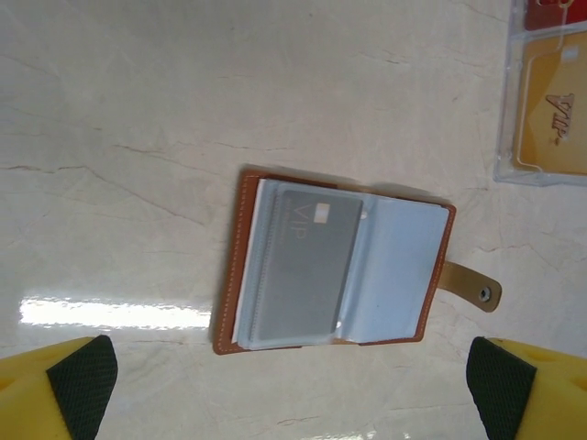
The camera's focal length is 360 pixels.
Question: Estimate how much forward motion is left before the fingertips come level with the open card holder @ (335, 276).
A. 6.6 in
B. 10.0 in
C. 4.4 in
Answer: C.

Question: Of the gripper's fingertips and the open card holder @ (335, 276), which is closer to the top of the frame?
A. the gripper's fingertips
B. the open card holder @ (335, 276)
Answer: B.

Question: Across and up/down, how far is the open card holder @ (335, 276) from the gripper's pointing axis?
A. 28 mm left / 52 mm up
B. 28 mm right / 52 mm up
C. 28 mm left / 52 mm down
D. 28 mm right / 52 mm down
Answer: D.

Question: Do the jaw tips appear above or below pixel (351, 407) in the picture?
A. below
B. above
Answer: B.

